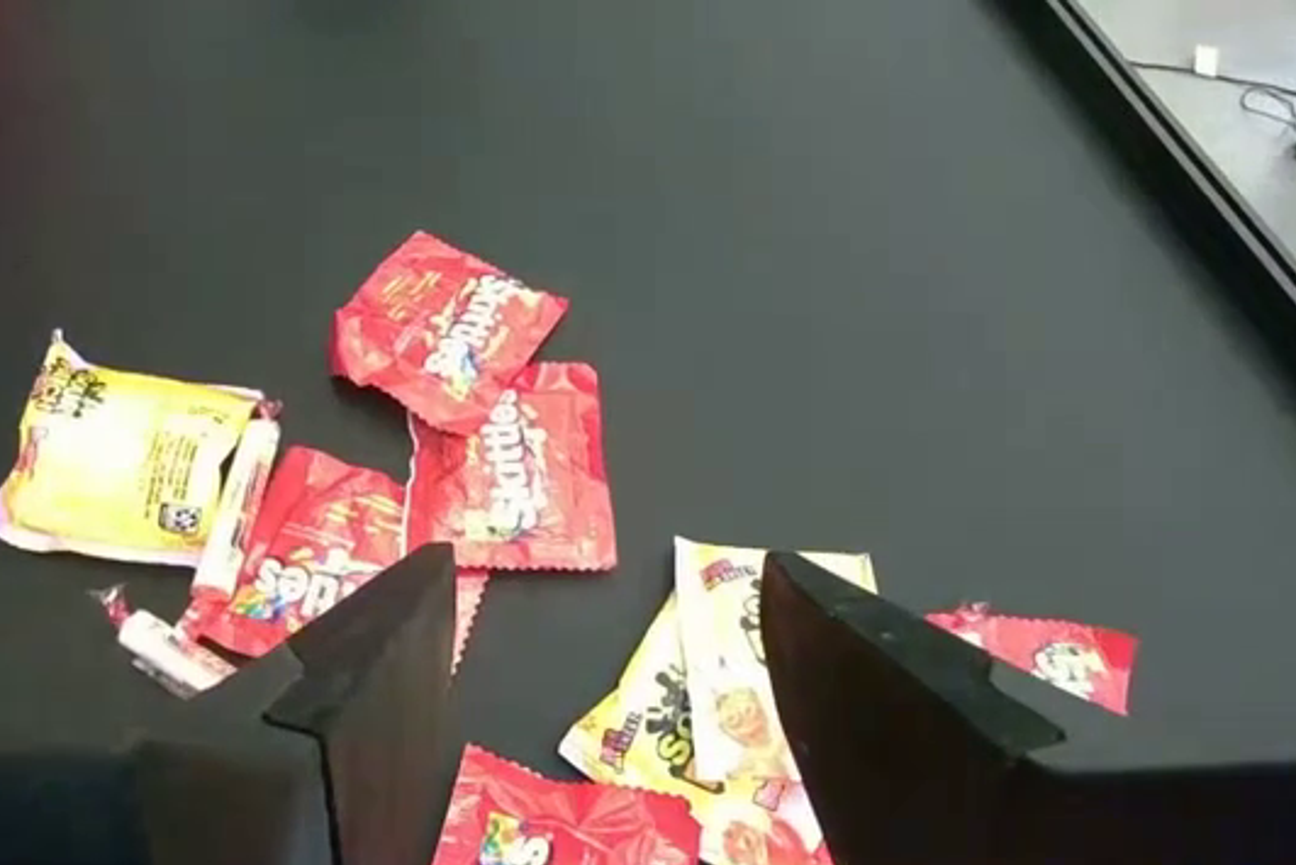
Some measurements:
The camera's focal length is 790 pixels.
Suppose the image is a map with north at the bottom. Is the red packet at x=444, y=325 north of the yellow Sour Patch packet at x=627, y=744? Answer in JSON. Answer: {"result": "no"}
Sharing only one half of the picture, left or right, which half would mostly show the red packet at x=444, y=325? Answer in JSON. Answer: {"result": "left"}
